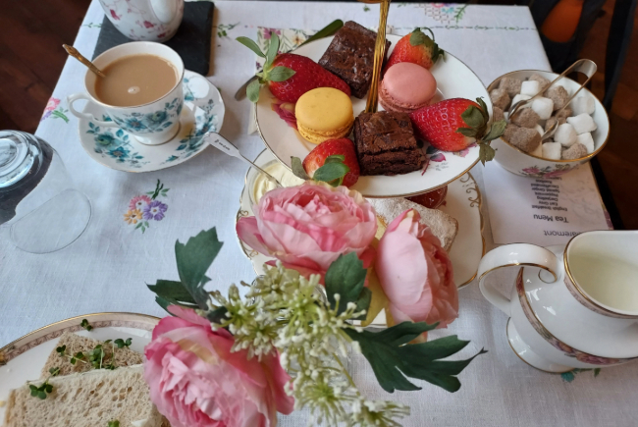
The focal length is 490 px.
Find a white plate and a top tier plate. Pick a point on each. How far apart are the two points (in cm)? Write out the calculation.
White plate: pixel (453, 207), depth ≈ 40.5 cm
Top tier plate: pixel (381, 184), depth ≈ 32.3 cm
Offset in the image plane ≈ 7.2 cm
Depth offset = 40.5 - 32.3 = 8.2 cm
Total distance = sqrt(offset in the image plane^2 + depth offset^2) = sqrt(7.2^2 + 8.2^2) = 10.9 cm
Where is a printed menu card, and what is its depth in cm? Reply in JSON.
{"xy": [542, 205], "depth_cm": 41.8}
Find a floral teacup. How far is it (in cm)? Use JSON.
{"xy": [138, 116], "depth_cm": 40.1}
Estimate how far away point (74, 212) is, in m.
0.410
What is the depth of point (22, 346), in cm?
32.3
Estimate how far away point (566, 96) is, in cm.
43.0
